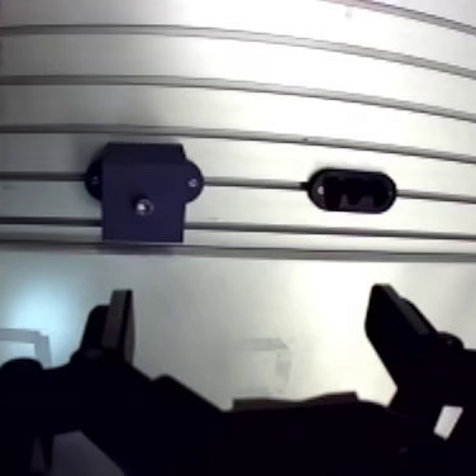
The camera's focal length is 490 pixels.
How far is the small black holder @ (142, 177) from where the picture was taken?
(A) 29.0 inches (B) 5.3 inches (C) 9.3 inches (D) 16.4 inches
(D)
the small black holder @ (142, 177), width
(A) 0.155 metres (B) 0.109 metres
(B)
